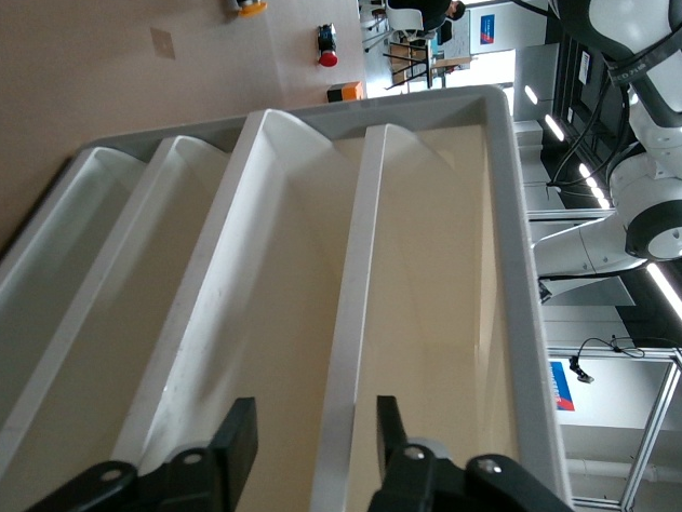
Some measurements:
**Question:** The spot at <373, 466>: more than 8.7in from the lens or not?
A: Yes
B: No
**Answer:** B: No

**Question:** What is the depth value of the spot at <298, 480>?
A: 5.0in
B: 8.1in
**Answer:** B: 8.1in

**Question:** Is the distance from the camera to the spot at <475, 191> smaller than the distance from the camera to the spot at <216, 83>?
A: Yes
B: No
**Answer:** A: Yes

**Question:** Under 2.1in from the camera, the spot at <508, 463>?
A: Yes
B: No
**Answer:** B: No

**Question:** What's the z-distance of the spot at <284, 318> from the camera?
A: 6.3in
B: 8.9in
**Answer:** B: 8.9in

